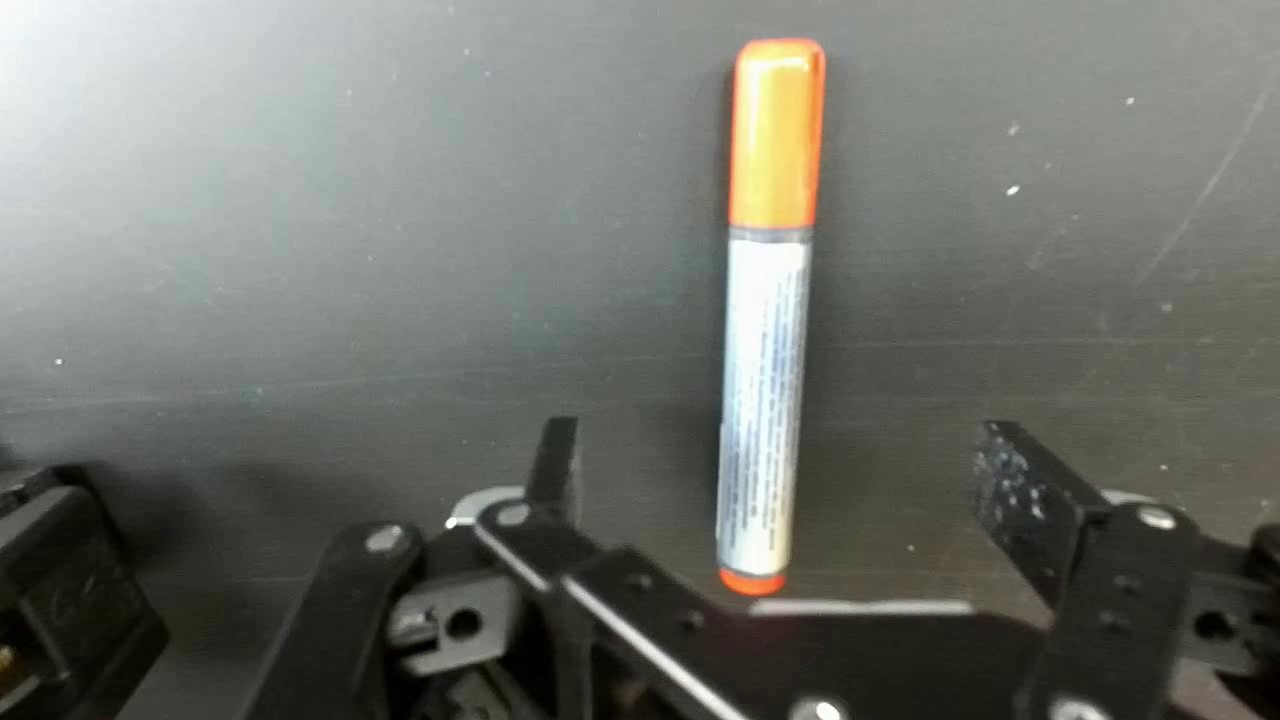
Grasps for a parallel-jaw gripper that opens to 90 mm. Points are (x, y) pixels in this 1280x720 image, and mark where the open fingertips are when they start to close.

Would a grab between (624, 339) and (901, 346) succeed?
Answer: Yes

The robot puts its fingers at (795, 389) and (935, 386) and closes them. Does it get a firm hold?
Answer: No

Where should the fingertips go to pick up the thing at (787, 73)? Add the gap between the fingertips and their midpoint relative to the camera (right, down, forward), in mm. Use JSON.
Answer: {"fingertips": [[677, 343], [846, 345]], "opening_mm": 40, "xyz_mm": [28, -4, 177]}

